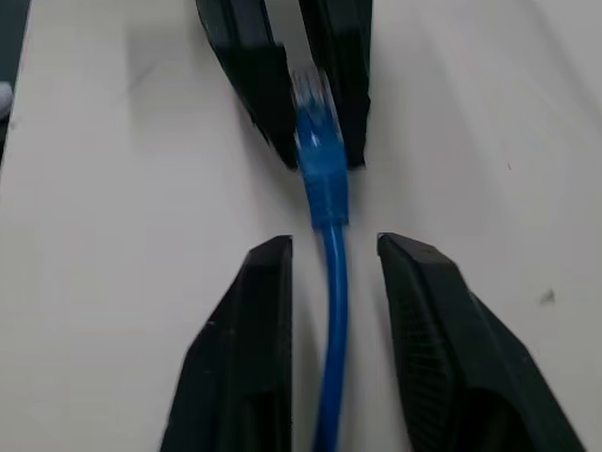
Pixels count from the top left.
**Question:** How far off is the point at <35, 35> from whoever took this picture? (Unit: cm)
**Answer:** Maybe 17.3 cm.

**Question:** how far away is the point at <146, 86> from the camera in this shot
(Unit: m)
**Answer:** It's 0.167 m away.

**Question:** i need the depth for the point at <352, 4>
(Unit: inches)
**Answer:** Its depth is about 4.7 in.

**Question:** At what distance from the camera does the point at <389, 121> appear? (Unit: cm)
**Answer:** Around 16.4 cm.

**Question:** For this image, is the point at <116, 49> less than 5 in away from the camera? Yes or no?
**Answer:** no

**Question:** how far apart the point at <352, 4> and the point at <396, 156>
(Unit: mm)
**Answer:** I'd say 55 mm.

